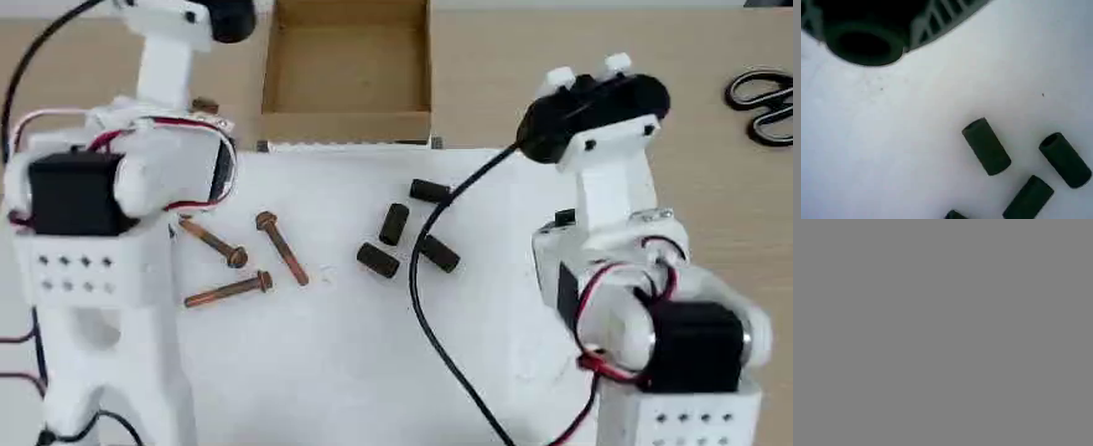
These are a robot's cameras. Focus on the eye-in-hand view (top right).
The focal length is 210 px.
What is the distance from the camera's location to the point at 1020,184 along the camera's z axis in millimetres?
297

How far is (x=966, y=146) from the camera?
303mm

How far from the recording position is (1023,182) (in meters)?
0.299

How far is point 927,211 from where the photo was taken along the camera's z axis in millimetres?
277

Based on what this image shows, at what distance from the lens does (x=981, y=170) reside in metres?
0.297

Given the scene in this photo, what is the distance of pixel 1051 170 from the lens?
1.007ft
